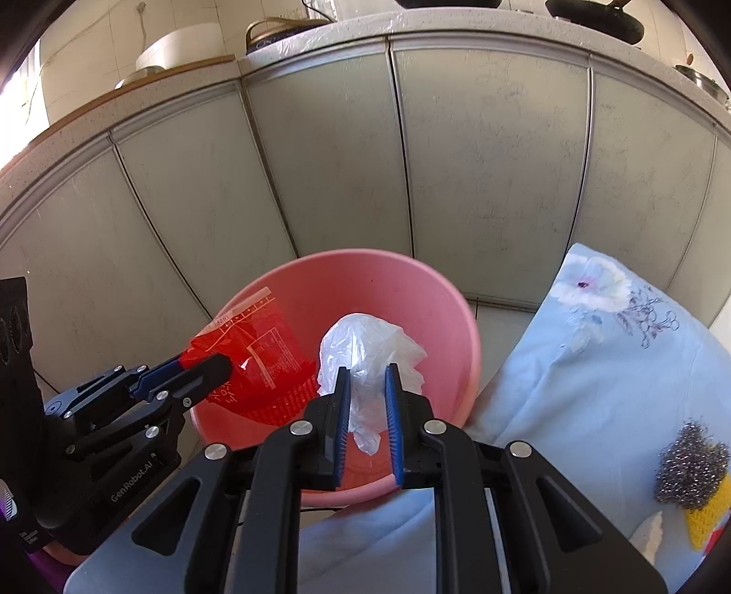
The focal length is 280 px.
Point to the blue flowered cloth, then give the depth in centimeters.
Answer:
(594,365), 15.0 centimeters

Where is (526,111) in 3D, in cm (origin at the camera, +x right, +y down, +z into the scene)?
(30.9, -36.5, 38.5)

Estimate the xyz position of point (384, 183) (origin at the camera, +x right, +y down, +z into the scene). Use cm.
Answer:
(4.1, -27.8, 62.5)

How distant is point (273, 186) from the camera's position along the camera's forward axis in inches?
28.72

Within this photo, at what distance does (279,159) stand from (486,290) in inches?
26.52

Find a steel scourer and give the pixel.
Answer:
[689,465]

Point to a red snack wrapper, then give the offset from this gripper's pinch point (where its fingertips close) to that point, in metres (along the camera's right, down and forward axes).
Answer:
(256, 352), offset (-0.070, -0.004, 0.037)

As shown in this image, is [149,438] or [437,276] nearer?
[149,438]

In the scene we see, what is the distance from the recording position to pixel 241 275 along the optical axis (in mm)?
684

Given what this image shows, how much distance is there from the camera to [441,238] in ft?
2.231

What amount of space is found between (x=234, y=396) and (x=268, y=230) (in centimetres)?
68.6

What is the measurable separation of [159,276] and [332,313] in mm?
408

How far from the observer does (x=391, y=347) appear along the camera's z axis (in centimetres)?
12.6

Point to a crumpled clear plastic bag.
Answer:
(365, 347)

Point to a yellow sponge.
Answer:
[707, 516]

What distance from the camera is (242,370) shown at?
0.519 ft

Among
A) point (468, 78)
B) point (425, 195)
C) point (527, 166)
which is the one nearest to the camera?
point (468, 78)

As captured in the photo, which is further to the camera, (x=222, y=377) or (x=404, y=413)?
(x=222, y=377)

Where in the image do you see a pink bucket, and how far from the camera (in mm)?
(438, 292), 228 mm

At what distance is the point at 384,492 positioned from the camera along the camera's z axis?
123 millimetres

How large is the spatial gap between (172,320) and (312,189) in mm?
481

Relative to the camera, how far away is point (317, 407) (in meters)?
0.092

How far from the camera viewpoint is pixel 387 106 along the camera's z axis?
48.3cm
